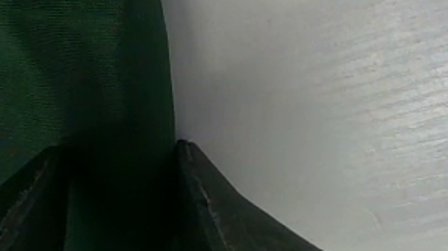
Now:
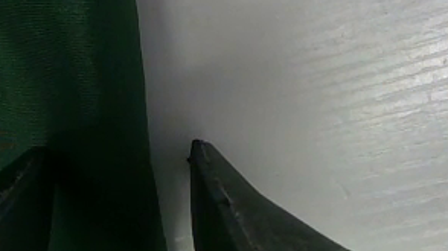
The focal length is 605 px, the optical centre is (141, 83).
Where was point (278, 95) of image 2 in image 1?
[309, 122]
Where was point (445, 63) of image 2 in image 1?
out of view
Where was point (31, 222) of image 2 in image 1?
on the gripper
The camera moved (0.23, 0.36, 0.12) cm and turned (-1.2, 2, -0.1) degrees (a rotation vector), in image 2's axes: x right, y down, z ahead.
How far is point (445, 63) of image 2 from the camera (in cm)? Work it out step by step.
Match in image 1: out of view, so can't triangulate
Depth by eye ≈ 13.5 cm
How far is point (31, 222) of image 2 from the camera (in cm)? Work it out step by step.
Match in image 1: it moves with the camera, so can't triangulate
Depth by eye ≈ 11.6 cm
